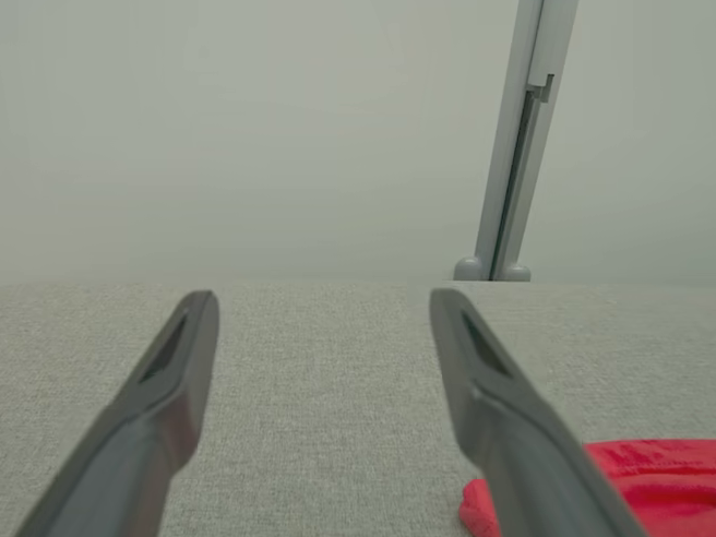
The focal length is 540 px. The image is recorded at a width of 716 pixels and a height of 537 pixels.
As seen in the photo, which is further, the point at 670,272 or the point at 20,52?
the point at 670,272

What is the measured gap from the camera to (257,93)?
0.676 m

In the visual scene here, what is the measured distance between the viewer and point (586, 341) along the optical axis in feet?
1.238

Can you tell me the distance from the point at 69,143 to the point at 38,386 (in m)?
0.488

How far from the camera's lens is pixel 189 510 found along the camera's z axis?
23.7 cm

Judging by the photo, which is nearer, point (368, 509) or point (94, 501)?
point (94, 501)

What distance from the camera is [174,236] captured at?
0.761 m

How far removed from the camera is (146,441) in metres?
0.071

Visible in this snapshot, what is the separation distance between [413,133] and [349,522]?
564mm

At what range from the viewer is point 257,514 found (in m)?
0.236

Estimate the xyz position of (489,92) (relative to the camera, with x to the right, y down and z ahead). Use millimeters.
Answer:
(169, -227, 694)

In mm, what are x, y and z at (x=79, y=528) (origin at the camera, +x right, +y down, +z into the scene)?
(-32, 30, 59)

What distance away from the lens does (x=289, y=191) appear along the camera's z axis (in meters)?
0.740

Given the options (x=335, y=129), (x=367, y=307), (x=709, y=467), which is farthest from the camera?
(x=335, y=129)

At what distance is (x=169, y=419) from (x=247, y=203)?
689mm

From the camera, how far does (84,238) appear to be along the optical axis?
2.476 ft

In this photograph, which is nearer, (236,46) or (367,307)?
(367,307)

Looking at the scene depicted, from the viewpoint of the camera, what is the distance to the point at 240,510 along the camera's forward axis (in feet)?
0.781

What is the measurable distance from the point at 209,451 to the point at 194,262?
54.9 centimetres

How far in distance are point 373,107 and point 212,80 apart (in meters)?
0.208

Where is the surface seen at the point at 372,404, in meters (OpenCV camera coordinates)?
(0.008, 0.078, 0.305)

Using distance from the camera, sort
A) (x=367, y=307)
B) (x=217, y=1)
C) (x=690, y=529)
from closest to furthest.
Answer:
(x=690, y=529)
(x=367, y=307)
(x=217, y=1)

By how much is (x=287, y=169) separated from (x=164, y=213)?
0.187 m
